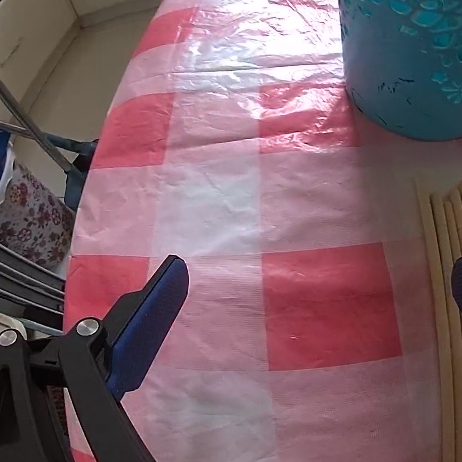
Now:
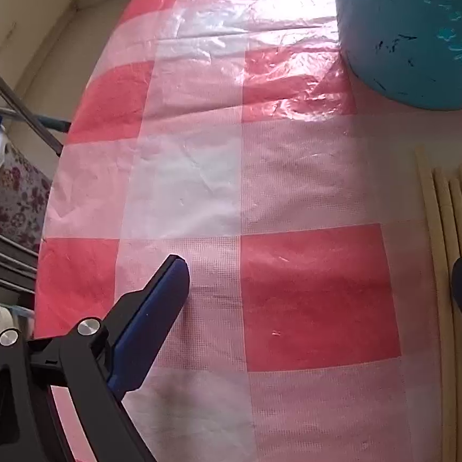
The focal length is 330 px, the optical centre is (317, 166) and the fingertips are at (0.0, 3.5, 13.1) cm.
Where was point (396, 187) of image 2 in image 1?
[397, 211]
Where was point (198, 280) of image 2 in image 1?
[224, 293]
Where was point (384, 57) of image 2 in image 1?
[385, 97]
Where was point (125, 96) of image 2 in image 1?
[149, 125]
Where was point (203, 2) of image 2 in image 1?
[217, 36]
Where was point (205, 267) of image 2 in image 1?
[230, 280]
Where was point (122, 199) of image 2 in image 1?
[151, 221]
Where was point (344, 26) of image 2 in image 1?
[349, 67]
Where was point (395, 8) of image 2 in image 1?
[396, 56]
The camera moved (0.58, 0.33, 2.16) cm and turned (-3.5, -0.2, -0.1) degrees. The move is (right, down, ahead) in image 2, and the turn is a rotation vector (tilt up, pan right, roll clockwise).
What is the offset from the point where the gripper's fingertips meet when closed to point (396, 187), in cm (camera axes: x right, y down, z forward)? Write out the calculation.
Same point in image 1: (397, 211)
Lens distortion: small
Corrected for the turn = (397, 211) rotated by (3.5, 0.2, 0.1) degrees = (398, 191)
Disparity in y = 191 - 187 = 4 px, too small to triangulate
Depth: about 14.1 cm
Right of the camera = (x - centre x) * depth / focal length = (396 - 317) * 14.1 / 330 = 3.4 cm
Down from the camera = (y - centre y) * depth / focal length = (187 - 166) * 14.1 / 330 = 0.9 cm
From the fingertips = (right, down, depth) - fingertips = (3.4, 0.9, 14.1) - (0.0, 3.5, 13.1) = (3.4, -2.6, 1.0) cm
Between the fingers? no
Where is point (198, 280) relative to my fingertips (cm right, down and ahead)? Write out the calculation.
Same point in image 1: (224, 293)
Lens distortion: too large to triangulate
Depth: about 11.9 cm
Right of the camera: about -4.7 cm
Down from the camera: about 4.5 cm
From the fingertips = (right, down, depth) - fingertips = (-4.7, 4.5, 11.9) - (0.0, 3.5, 13.1) = (-4.7, 1.0, -1.2) cm
Between the fingers? maybe
